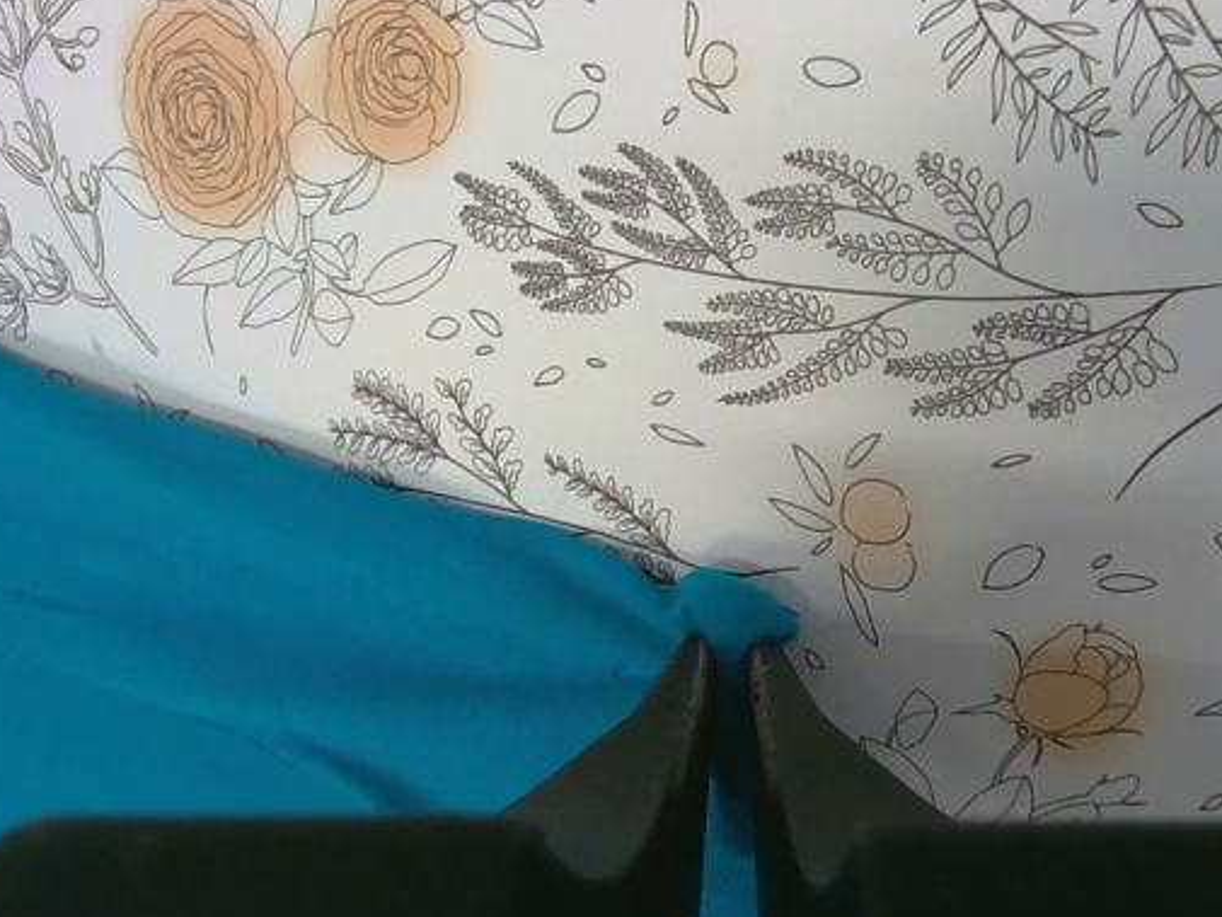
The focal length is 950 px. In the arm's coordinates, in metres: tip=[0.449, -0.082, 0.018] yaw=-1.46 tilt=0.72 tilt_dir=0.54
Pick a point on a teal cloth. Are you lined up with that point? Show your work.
Teal cloth: pixel (214, 625)
Where the gripper would land if lowered straight down: (731, 654)
Gap right in the image ≈ -0.106 m
Gap up in the image ≈ -0.007 m, after correcting for the viewing angle (in raw pixels, the point is above the landing spot)
Image right, in the arm's axes = (cos(yaw), sin(yaw)) = (cos(-1.46), sin(-1.46)) = (0.111, -0.994)
Image up, in the arm's axes = (-sin(yaw), cos(yaw)) = (0.994, 0.111)
Move = gap right · image right + gap up · image up = -0.106 · (0.111, -0.994) + (-0.007) · (0.994, 0.111) = (-0.019, 0.105) m
New position = tip + move = (0.449, -0.082) + (-0.019, 0.105) = (0.430, 0.023) m
Length of the move = √((-0.019)² + 0.105²) = 0.107 m
Lined up (within 0.02 m)? 0.107 ≥ 0.02, so no
